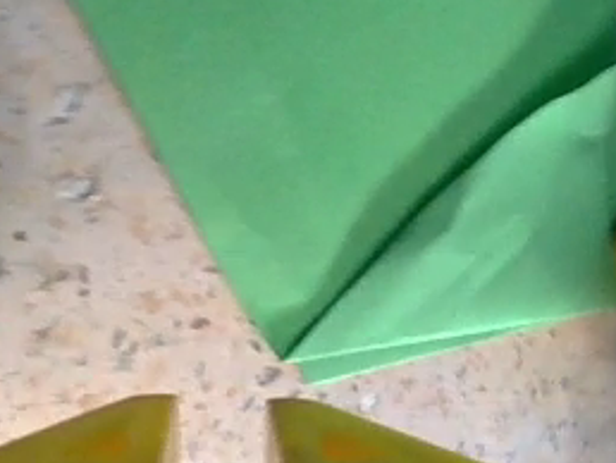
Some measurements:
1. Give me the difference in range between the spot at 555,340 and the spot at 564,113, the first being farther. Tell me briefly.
My estimate is 4 centimeters.
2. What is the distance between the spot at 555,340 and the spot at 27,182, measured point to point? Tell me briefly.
Somewhere around 15 centimeters.
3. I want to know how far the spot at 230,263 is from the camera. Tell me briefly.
It's 13 centimeters away.
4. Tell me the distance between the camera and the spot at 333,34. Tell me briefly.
It's roughly 13 centimeters from the lens.
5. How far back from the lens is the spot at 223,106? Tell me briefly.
12 centimeters.
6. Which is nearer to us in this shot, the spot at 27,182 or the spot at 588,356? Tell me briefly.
The spot at 27,182 is closest.
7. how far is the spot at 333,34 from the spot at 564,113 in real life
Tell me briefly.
Straight line: 7 centimeters.
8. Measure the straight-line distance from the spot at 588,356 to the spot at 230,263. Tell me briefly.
roughly 13 centimeters
